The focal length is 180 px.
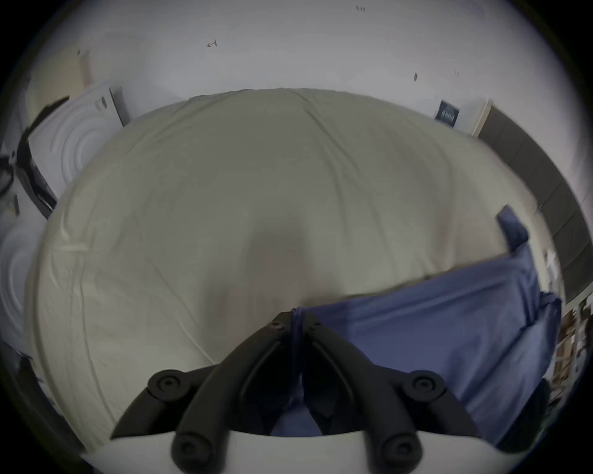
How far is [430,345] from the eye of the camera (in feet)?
0.323

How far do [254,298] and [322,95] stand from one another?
0.631 m

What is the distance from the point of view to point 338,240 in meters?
0.144

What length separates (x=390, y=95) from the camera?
616 millimetres

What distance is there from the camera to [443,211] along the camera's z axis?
175 mm

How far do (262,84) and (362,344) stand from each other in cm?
96.3

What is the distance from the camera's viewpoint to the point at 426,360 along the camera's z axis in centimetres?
9.3

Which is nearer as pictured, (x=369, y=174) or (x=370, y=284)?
(x=370, y=284)

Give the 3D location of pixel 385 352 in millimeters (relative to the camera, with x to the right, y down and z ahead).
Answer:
(63, 81, 96)

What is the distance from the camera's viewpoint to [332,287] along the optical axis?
0.403 feet

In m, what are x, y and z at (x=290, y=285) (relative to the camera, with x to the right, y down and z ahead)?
(-0.005, 0.034, 0.123)

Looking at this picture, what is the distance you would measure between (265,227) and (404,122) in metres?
0.528

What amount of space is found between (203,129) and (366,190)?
0.324 metres

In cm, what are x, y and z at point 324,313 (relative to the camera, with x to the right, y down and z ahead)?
(1.9, 5.3, 11.4)

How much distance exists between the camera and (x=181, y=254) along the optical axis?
0.130 m

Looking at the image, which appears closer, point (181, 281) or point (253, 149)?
point (181, 281)

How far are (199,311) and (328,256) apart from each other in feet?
0.349

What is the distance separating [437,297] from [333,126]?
0.311 meters

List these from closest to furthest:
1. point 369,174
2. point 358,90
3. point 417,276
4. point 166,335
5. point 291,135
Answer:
1. point 166,335
2. point 417,276
3. point 369,174
4. point 291,135
5. point 358,90

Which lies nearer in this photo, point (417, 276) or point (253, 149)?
point (417, 276)

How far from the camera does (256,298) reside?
0.116m

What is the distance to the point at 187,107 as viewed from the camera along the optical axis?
0.423 m

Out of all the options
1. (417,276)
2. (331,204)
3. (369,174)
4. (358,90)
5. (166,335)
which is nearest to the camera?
(166,335)
